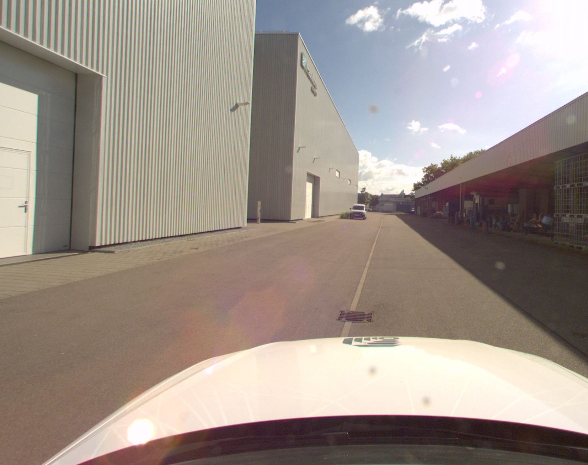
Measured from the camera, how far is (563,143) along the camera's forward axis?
11.6 m

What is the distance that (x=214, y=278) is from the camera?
23.9 feet

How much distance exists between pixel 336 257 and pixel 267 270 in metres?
2.92

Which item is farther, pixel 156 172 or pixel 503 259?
pixel 156 172

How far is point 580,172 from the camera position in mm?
11125

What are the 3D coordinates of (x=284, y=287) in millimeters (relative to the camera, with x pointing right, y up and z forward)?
(-102, -1003, 6700)

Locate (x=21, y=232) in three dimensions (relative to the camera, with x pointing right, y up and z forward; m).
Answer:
(-5.69, 0.06, 8.90)

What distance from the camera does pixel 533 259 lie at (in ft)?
29.8

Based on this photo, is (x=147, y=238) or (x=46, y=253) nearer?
(x=46, y=253)

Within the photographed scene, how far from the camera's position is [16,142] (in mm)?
8621

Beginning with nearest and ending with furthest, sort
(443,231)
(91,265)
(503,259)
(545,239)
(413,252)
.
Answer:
1. (91,265)
2. (503,259)
3. (413,252)
4. (545,239)
5. (443,231)

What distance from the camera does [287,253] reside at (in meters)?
11.0

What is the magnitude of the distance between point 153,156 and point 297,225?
13.6m

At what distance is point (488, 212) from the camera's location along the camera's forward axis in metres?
28.2

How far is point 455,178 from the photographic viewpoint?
32.8 m

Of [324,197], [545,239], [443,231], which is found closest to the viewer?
[545,239]

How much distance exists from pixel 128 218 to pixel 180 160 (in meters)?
3.02

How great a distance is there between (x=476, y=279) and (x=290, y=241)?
334 inches

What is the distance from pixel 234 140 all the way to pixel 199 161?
128 inches

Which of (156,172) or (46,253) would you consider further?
(156,172)

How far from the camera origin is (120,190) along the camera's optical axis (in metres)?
10.5

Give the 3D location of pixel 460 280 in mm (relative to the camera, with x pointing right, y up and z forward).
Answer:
(3493, -1006, 6734)

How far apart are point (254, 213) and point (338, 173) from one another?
27.1 metres
